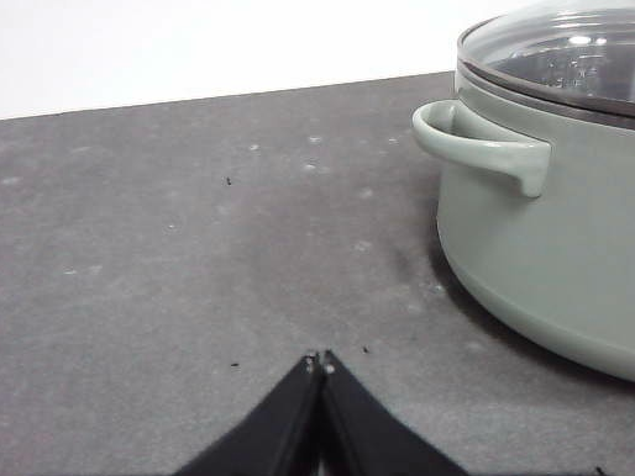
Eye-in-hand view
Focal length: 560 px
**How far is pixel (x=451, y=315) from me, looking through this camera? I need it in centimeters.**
32.6

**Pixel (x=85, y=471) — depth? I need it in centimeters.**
24.9

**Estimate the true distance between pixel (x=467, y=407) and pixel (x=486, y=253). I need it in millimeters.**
76

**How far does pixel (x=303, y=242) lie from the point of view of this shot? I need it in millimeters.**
409

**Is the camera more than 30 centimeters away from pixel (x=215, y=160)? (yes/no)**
Yes

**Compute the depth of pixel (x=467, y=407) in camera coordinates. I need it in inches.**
10.5

